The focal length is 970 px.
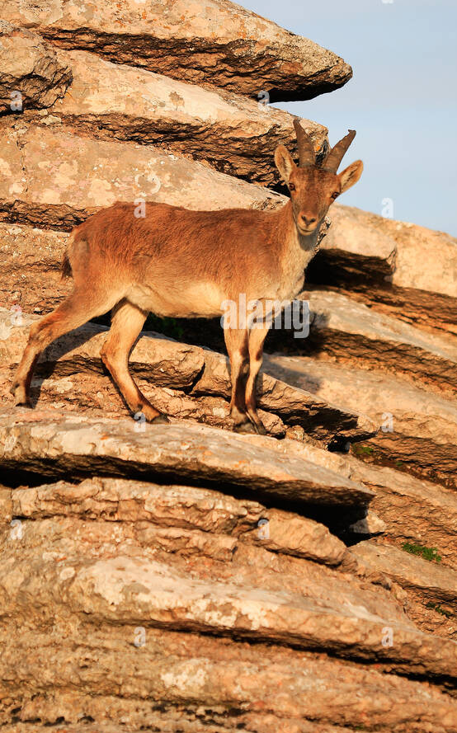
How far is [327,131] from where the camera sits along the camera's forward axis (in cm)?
1604

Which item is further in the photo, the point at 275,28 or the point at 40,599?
the point at 275,28

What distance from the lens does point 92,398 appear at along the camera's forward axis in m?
12.6

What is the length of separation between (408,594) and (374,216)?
7382 millimetres

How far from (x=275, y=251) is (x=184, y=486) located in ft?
11.9

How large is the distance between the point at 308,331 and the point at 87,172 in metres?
4.36

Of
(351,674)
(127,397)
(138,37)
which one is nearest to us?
(351,674)

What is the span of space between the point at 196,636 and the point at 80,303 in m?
4.51

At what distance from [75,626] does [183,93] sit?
357 inches

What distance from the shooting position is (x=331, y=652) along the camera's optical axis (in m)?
9.37

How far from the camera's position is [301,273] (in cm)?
1244

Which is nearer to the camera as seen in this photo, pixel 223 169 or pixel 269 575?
pixel 269 575

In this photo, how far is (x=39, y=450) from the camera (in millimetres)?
10075

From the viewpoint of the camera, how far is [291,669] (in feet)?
29.5

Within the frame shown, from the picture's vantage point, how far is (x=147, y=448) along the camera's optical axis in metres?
9.81

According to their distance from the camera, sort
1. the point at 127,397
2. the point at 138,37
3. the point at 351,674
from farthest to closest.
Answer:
1. the point at 138,37
2. the point at 127,397
3. the point at 351,674

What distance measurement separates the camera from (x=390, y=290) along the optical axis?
1702 centimetres

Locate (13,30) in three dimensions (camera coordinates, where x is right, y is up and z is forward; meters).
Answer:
(-3.09, 4.83, 14.09)

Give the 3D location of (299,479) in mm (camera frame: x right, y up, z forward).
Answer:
(721, -1153, 9940)

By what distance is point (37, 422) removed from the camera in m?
10.6

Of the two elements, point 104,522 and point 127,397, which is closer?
point 104,522

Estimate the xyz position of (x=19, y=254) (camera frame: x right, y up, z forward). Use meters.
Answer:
(-2.92, 1.57, 13.75)

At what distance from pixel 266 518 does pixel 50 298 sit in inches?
205
